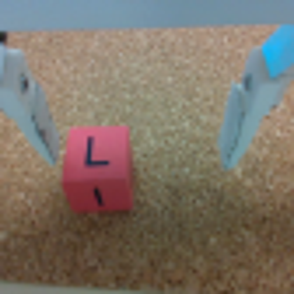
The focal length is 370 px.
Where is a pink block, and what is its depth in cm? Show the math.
Pixel: (96, 162)
Edges: (98, 127), (98, 208)
Size in pixels = 208 - 127 = 81 px
Real size ≈ 4.4 cm
Distance = focal length * real size / size in pixels = 370 * 4.4 / 81 = 20.1 cm
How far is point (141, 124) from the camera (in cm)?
25.1
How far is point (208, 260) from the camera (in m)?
0.193
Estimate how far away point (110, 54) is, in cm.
29.5
